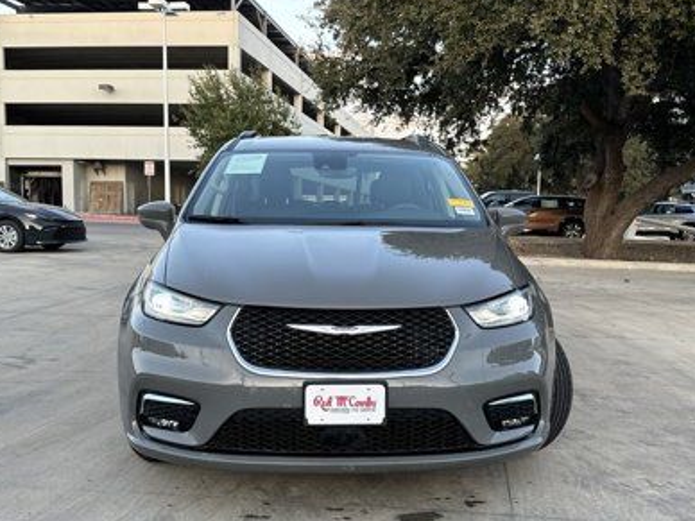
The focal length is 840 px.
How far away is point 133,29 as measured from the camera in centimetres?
4779

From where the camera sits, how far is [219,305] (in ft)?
11.7

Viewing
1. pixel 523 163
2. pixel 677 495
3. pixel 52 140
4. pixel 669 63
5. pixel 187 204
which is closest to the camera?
pixel 677 495

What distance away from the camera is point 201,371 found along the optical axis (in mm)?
3446

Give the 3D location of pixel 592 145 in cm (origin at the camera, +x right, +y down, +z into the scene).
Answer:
(867, -405, 2999)

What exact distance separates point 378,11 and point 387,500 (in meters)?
16.0

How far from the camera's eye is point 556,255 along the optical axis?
70.5 ft

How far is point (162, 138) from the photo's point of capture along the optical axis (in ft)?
157

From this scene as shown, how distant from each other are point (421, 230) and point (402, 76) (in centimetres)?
1599

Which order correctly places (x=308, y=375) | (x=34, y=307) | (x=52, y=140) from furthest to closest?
(x=52, y=140) → (x=34, y=307) → (x=308, y=375)

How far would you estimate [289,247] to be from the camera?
399 centimetres

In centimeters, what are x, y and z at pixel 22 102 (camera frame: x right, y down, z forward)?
(-1882, -910, 4962)

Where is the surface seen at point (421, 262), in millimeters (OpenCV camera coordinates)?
(342, 10, 3881)

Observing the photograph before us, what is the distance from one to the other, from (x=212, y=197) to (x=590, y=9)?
12084mm

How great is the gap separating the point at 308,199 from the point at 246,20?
155ft

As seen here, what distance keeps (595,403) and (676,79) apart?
15.6m

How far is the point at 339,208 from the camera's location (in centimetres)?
478

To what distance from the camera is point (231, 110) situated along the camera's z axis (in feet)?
127

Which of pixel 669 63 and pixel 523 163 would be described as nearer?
pixel 669 63

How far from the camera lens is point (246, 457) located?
3.42 m

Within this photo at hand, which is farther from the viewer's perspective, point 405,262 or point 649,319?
point 649,319

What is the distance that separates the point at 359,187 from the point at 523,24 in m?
12.4

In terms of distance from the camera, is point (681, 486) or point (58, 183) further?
point (58, 183)
